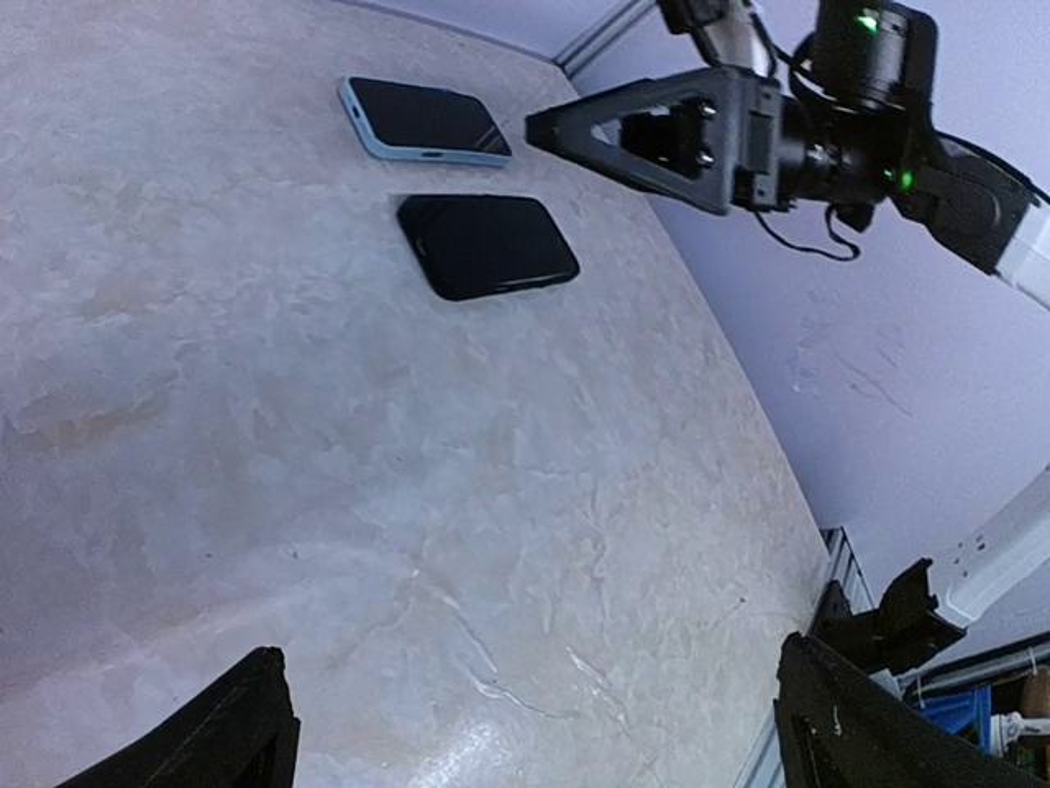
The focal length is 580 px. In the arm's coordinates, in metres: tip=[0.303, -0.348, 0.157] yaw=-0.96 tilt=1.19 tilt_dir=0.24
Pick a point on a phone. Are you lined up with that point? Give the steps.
Phone: pixel (479, 245)
Going straight down, the gripper lands at: (274, 694)
Offset right in the picture ≈ 0.076 m
Offset up in the picture ≈ 0.280 m
Picture right, in the arm's axes = (cos(yaw), sin(yaw)) = (cos(-0.96), sin(-0.96)) = (0.574, -0.819)
Picture up, in the arm's axes = (-sin(yaw), cos(yaw)) = (0.819, 0.574)
Move = offset right * picture right + offset up * picture up = 0.076 * (0.574, -0.819) + 0.280 * (0.819, 0.574) = (0.273, 0.098) m
Target = tip + move = (0.303, -0.348) + (0.273, 0.098) = (0.576, -0.250) m
Length of the move = sqrt(0.273^2 + 0.098^2) = 0.290 m
Lined up (within 0.02 m)? 0.290 >= 0.02, so no
